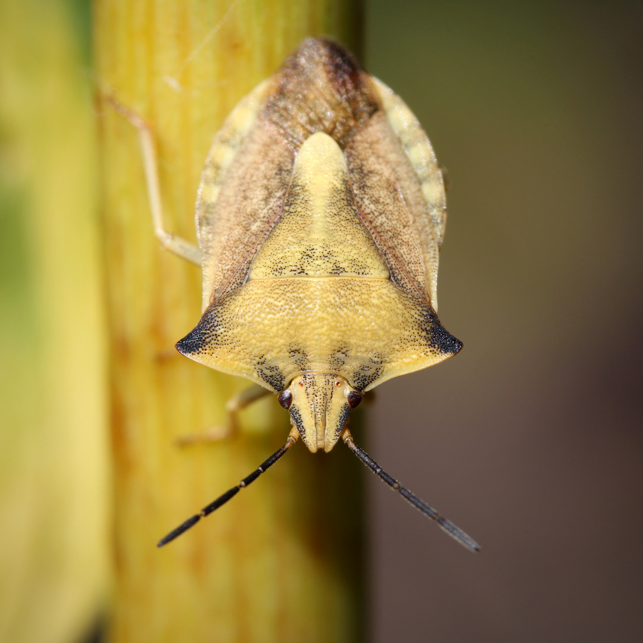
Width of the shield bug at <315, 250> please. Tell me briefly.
Best guess: 0.8 centimeters.
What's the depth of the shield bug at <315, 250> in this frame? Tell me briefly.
It's roughly 2.6 centimeters from the lens.
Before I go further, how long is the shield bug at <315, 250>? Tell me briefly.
1.2 centimeters or so.
